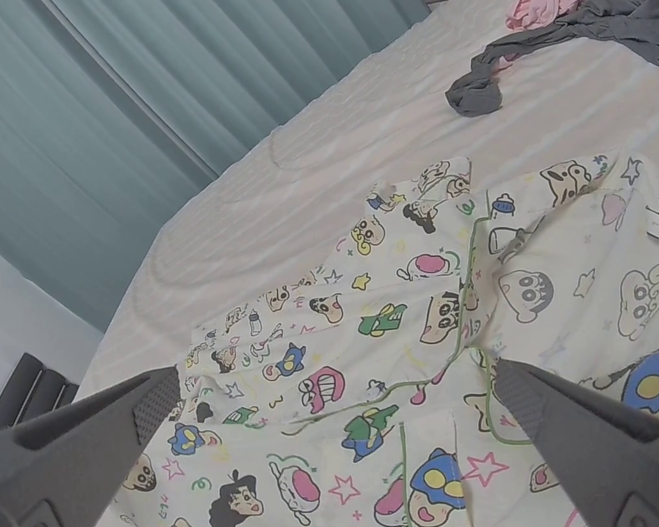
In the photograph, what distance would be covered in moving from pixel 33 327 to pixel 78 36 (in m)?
1.85

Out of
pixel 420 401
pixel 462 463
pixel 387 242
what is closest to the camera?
pixel 462 463

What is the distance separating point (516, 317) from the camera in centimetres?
22.0

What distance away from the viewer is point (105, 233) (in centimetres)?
173.5

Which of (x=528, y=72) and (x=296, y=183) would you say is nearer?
(x=528, y=72)

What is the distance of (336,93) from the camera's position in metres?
1.01

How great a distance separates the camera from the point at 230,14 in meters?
1.13

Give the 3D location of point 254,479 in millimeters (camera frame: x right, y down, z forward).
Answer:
(-68, 204, 284)

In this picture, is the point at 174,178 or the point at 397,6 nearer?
the point at 397,6

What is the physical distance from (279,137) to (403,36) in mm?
578

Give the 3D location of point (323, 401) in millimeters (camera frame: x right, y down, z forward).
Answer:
(-5, 130, 304)

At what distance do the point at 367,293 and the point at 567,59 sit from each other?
43.6 centimetres

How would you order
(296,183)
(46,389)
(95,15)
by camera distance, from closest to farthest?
(296,183) → (95,15) → (46,389)

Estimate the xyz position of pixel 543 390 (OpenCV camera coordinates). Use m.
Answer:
(0.055, 0.035, 0.076)

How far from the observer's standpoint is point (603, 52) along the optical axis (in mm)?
307

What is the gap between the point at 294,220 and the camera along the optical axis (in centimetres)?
59.0

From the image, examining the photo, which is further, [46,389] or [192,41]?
[46,389]

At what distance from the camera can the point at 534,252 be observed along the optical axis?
240mm

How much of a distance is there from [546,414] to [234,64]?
1.58m

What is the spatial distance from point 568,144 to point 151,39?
1604 mm

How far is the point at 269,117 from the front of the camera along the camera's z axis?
143.7 cm

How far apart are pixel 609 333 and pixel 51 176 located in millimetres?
2224

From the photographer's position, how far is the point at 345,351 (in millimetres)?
322
